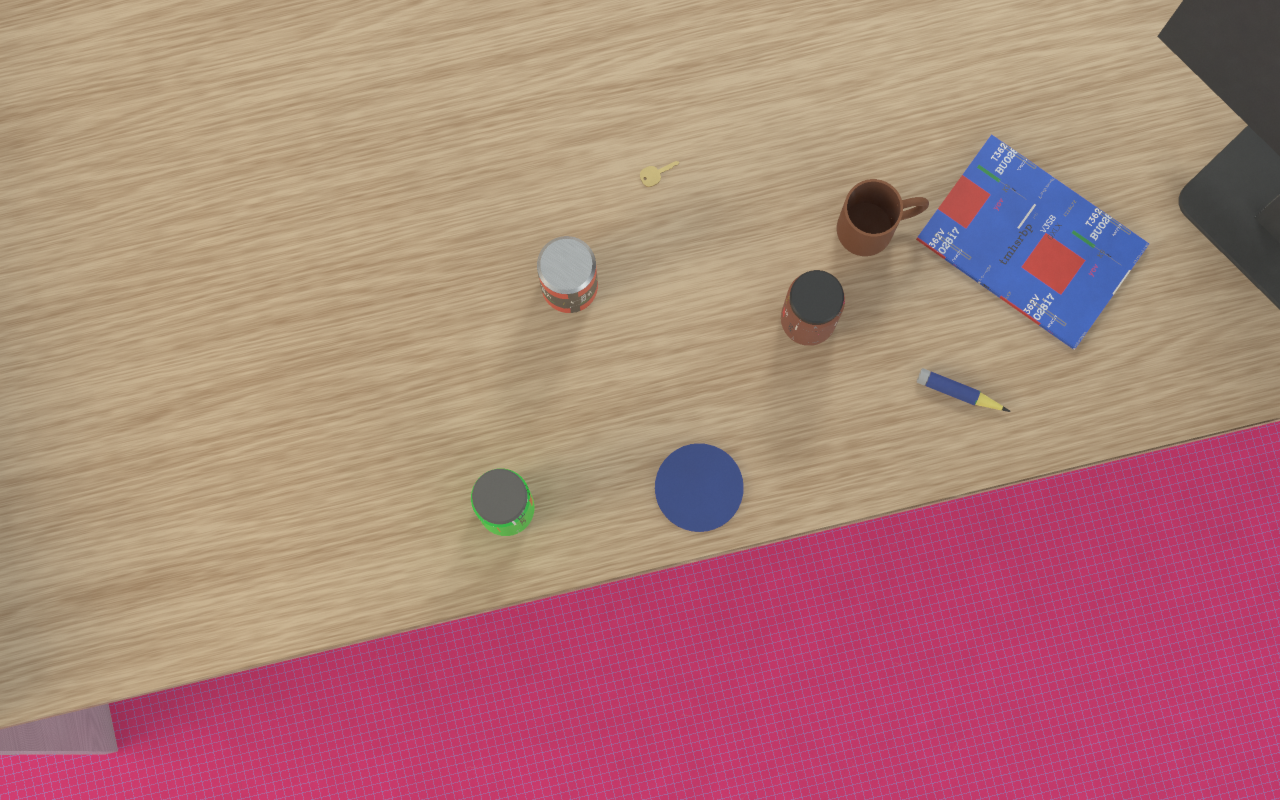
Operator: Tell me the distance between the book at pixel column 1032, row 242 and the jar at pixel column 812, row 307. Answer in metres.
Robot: ~0.31 m
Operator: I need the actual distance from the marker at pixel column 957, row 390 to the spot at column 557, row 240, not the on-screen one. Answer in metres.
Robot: ~0.49 m
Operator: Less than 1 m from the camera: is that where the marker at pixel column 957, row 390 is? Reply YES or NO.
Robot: NO
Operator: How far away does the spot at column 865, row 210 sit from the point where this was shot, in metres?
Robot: ~2.72 m
